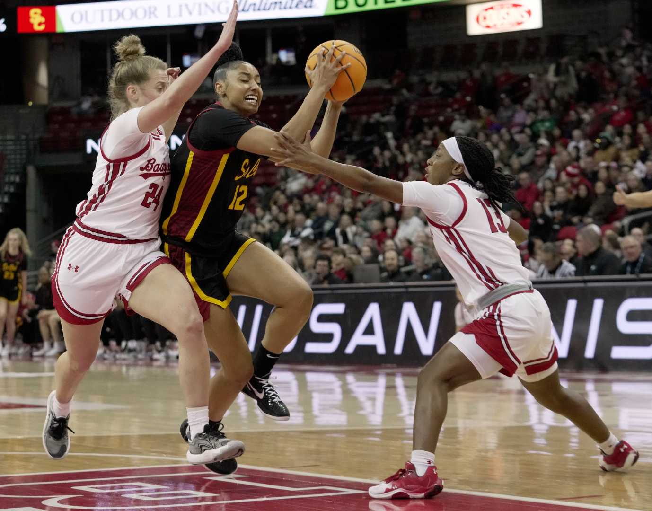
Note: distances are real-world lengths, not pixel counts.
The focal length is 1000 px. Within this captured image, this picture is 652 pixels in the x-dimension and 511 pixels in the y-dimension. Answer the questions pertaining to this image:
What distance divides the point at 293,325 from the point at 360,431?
1816 millimetres

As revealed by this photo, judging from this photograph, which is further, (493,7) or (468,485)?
(493,7)

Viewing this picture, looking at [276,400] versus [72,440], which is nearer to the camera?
[276,400]

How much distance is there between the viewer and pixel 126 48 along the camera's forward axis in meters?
5.46

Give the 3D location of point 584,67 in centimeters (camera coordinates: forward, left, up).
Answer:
(2002, -516, 375)

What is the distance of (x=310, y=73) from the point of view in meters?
5.21

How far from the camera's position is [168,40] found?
2903 cm

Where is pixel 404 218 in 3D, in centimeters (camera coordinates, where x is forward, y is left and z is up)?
(1656, -130, 61)

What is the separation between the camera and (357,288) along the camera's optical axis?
13734 millimetres

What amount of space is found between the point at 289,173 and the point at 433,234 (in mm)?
17561

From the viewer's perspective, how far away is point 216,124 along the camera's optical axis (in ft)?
16.7

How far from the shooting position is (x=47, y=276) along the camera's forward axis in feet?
58.6

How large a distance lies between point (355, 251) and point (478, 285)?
1108 centimetres

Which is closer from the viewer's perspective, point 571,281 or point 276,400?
point 276,400

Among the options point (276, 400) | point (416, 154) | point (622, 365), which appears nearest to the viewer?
point (276, 400)

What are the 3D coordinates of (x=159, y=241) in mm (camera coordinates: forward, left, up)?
(5289, 880, 74)

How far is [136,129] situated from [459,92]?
18375 millimetres

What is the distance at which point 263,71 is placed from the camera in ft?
88.5

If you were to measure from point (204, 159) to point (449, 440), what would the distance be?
8.72 feet

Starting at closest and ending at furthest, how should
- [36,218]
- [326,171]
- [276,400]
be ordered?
[326,171] → [276,400] → [36,218]

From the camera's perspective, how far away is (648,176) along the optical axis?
47.5ft

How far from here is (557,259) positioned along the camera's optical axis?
12.5 metres

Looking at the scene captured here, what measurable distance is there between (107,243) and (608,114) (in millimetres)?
14469
